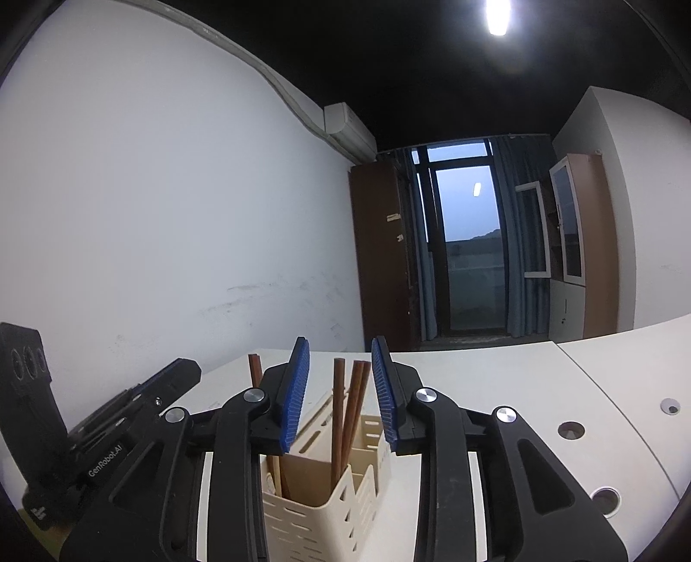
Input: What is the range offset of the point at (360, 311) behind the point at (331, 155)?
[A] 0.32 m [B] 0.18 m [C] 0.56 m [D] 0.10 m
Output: A
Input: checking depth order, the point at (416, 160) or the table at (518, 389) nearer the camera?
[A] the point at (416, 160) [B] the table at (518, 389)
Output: B
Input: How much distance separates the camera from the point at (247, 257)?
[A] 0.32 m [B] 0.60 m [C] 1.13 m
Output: C
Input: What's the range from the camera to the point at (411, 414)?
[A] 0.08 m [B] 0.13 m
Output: A
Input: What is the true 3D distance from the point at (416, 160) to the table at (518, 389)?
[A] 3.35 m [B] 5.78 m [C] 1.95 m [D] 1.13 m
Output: A
